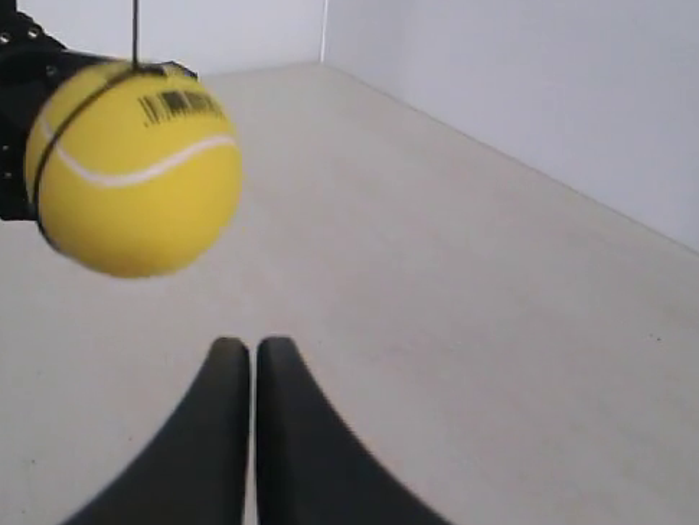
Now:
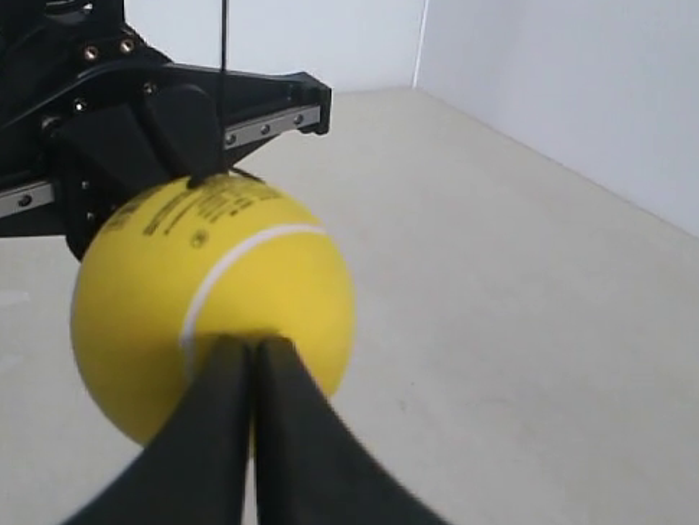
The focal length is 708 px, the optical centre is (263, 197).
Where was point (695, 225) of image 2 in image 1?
[572, 181]
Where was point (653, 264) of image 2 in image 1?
[534, 218]
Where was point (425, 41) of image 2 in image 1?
[328, 17]
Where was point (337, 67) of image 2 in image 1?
[244, 45]
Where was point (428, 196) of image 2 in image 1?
[332, 167]
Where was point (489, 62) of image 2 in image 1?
[387, 36]
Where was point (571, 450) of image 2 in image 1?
[455, 389]
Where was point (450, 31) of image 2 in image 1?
[350, 7]
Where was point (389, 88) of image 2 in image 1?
[296, 65]
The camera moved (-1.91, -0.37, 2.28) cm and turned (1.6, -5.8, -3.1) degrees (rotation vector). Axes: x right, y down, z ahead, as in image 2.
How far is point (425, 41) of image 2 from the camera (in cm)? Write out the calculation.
Same point in image 1: (328, 17)
Lens distortion: small
Corrected for the turn = (328, 17) rotated by (-1.6, 5.8, 3.1) degrees = (410, 41)
Parallax in x = 410 − 425 = -15 px
Pixels from centre = 410 − 263 = 147 px
Depth = (focal length × move right − pixels from centre × move ahead) ÷ parallax = (708 × (-1.91) − 147 × 2.28) ÷ (-15) = (-1352.28 − 335.16) ÷ (-15) = -1687.44 ÷ (-15) = 112.5 cm
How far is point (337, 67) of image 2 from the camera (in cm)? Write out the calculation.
Same point in image 1: (244, 45)
Lens distortion: small
Corrected for the turn = (244, 45) rotated by (-1.6, 5.8, 3.1) degrees = (323, 66)
Parallax in x = 323 − 337 = -14 px
Pixels from centre = 323 − 263 = 60 px
Depth = (focal length × move right − pixels from centre × move ahead) ÷ parallax = (708 × (-1.91) − 60 × 2.28) ÷ (-14) = (-1352.28 − 136.8) ÷ (-14) = -1489.08 ÷ (-14) = 106.4 cm
